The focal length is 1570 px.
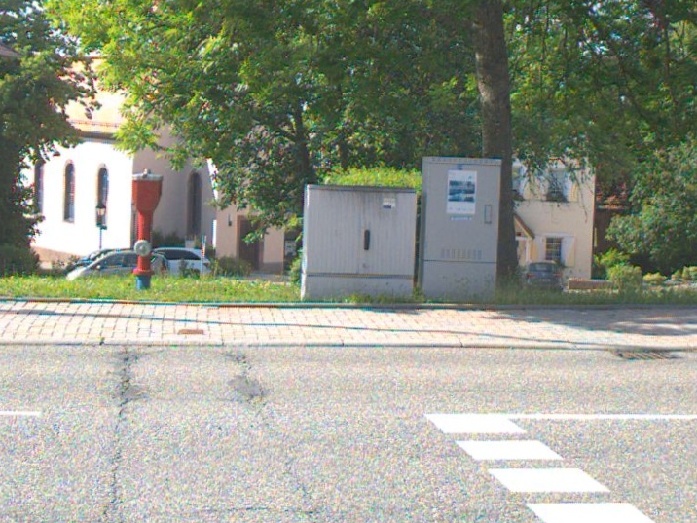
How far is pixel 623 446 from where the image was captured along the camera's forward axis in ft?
29.6

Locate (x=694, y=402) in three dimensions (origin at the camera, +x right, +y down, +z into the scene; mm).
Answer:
(2278, 881, 10588)

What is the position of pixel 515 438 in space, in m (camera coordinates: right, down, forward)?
(0.94, 0.96, 9.06)

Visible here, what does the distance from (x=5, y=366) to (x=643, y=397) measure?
4618 mm

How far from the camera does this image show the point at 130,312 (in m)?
14.7

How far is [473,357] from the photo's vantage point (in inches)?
496

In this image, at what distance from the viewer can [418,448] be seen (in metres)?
8.78

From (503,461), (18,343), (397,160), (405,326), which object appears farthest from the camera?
(397,160)

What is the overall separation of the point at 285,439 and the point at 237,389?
75.2 inches

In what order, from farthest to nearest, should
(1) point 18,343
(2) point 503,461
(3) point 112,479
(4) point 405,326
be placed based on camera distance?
(4) point 405,326 → (1) point 18,343 → (2) point 503,461 → (3) point 112,479

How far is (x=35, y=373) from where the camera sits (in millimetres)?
11206

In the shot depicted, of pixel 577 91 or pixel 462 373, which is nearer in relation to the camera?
pixel 462 373

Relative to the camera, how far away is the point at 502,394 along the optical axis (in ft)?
35.4

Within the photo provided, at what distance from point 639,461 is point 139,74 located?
38.5 ft

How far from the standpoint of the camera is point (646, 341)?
1379cm

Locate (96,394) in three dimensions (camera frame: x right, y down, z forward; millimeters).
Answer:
(-1659, 838, 10332)

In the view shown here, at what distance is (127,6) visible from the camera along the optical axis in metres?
18.9

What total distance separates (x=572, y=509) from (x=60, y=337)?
22.4ft

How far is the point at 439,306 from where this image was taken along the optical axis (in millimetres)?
15548

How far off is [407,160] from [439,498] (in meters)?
20.6

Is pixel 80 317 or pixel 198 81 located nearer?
pixel 80 317

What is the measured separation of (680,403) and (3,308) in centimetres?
688

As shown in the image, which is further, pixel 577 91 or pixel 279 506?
pixel 577 91
